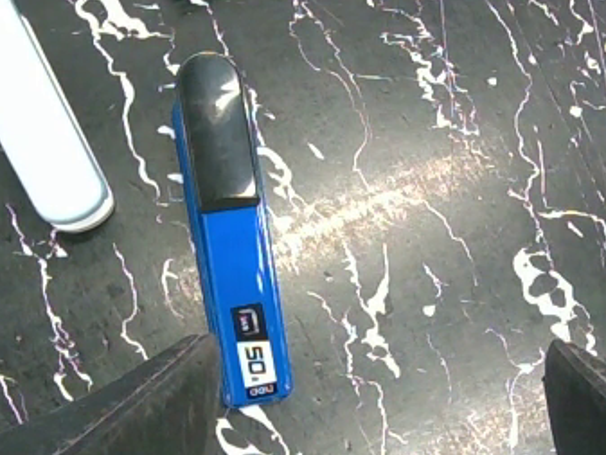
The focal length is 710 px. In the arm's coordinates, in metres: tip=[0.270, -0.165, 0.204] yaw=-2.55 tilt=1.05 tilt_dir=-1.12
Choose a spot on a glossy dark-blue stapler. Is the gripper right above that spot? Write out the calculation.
Glossy dark-blue stapler: pixel (232, 258)
Going straight down, the gripper lands at: (290, 371)
Error right in the image ~ -0.029 m
Error up in the image ~ 0.045 m
Image right, in the arm's axes = (cos(yaw), sin(yaw)) = (cos(-2.55), sin(-2.55)) = (-0.830, -0.558)
Image up, in the arm's axes = (-sin(yaw), cos(yaw)) = (0.558, -0.830)
Move = error right * image right + error up * image up = -0.029 * (-0.830, -0.558) + 0.045 * (0.558, -0.830) = (0.049, -0.021) m
Goal = tip + move = (0.270, -0.165) + (0.049, -0.021) = (0.319, -0.186) m
Distance to move = sqrt(0.049**2 + (-0.021)**2) = 0.053 m
Lined up (within 0.02 m)? 0.053 >= 0.02, so no
